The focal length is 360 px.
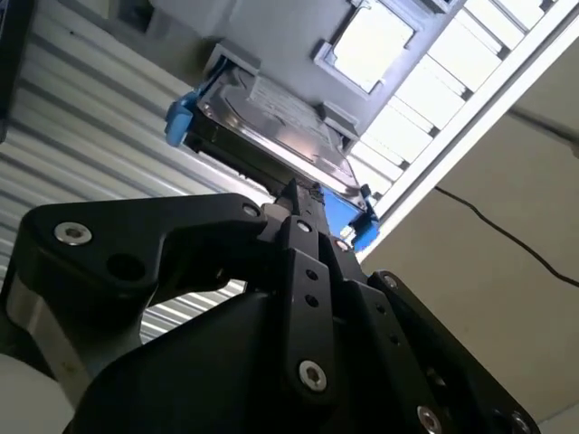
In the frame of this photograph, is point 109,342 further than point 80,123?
No

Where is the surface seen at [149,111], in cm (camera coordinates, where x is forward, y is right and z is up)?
(30.7, -11.9, 8.9)

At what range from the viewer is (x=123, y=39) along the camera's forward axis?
274 millimetres

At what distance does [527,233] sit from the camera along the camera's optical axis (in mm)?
1269

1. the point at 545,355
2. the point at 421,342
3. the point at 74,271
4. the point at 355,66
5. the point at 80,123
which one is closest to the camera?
the point at 74,271

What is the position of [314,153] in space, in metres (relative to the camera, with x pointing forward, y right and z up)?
(0.190, 0.014, 0.033)

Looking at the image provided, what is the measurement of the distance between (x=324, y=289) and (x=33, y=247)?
64 mm

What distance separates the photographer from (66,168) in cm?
33.4

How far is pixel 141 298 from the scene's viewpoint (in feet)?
0.228

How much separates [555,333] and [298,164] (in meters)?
1.916

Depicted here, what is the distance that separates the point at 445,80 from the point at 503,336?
1.703m

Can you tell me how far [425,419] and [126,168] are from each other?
13.07 inches

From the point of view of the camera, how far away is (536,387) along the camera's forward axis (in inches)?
70.60

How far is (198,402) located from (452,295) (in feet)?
5.279

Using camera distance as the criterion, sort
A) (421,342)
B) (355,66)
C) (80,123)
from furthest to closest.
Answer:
(80,123), (355,66), (421,342)

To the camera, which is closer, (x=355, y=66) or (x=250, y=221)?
(x=250, y=221)

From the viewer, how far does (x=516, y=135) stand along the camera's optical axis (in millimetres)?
1052

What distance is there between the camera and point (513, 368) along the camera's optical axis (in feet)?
5.680

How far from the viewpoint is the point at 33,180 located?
0.340 meters

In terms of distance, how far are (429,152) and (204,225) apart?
286 millimetres

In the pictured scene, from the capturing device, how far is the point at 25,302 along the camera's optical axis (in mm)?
70

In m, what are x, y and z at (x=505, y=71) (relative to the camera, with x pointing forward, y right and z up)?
(0.292, 0.179, 0.118)

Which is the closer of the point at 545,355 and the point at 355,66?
the point at 355,66
